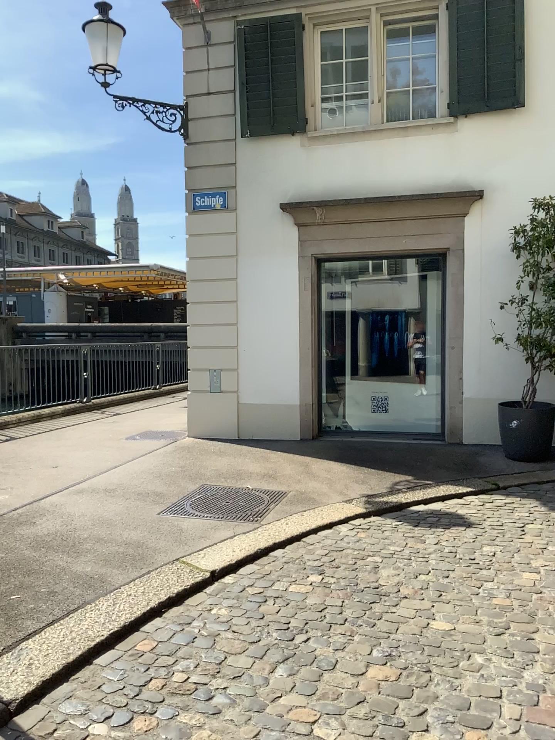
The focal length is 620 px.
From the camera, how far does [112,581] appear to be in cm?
344

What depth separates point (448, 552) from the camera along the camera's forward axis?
3.83 metres

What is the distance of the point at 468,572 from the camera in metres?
3.50

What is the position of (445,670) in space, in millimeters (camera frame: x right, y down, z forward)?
(688, 1252, 2553)

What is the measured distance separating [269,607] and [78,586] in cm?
105

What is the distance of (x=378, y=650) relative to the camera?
108 inches

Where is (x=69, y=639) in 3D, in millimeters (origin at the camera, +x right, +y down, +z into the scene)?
(-987, 1278, 2912)

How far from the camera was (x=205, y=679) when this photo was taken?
2.59 m

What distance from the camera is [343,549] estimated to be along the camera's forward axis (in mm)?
4008

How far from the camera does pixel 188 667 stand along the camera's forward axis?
268cm

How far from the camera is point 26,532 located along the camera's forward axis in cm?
407

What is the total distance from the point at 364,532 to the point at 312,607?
1.20 meters

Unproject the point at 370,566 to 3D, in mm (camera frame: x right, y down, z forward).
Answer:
(546, 1187, 3689)

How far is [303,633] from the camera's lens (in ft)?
9.62
